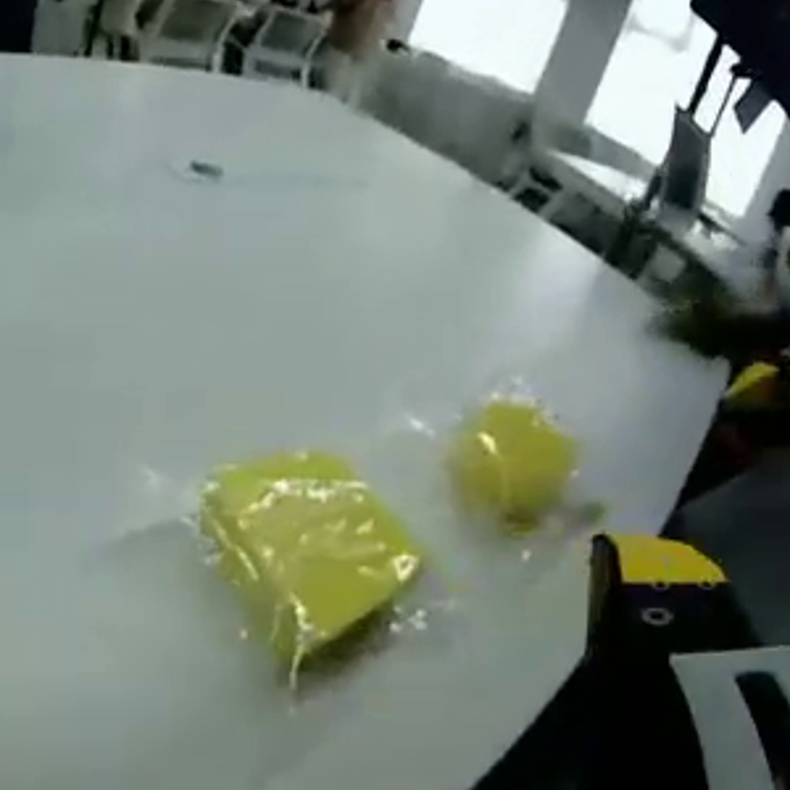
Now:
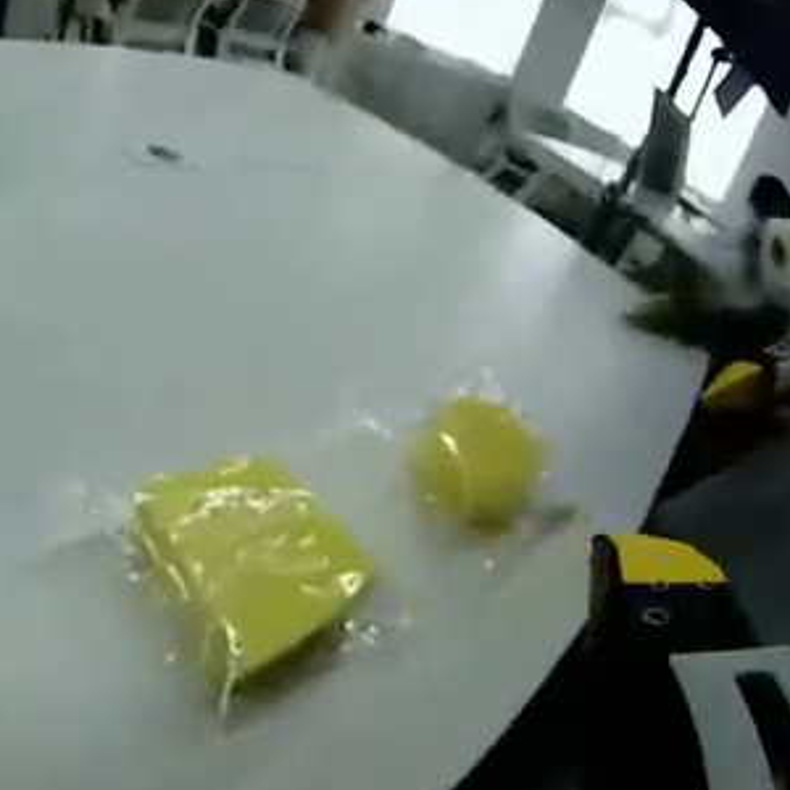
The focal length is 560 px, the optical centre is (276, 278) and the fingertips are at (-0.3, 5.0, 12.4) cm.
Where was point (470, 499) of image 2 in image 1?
[507, 494]
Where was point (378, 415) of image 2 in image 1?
[419, 416]
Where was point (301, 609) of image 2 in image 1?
[360, 590]
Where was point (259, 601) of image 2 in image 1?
[321, 583]
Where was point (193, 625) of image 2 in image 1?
[262, 605]
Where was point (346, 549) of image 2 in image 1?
[399, 536]
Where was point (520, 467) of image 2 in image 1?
[552, 466]
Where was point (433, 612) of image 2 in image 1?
[475, 599]
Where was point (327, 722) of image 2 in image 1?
[380, 701]
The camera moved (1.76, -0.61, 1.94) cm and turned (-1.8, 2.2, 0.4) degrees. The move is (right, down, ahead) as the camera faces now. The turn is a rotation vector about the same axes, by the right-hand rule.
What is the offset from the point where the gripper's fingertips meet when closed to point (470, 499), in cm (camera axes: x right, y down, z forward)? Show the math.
Same point in image 1: (507, 494)
Lens distortion: too large to triangulate
Estimated depth ≈ 26.8 cm
Right of the camera ≈ 10.3 cm
Down from the camera ≈ 11.7 cm
From the fingertips = (right, down, depth) − fingertips = (10.3, 11.7, 26.8) − (-0.3, 5.0, 12.4) = (10.6, 6.7, 14.4) cm
Would the fingertips close on that exact spot? no
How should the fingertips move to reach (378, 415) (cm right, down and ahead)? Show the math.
Same point in image 1: (419, 416)
Lens distortion: too large to triangulate
Estimated depth ≈ 35.4 cm
Right of the camera ≈ 6.7 cm
Down from the camera ≈ 8.9 cm
From the fingertips = (right, down, depth) − fingertips = (6.7, 8.9, 35.4) − (-0.3, 5.0, 12.4) = (7.0, 3.9, 23.0) cm
Would the fingertips close on that exact spot? no
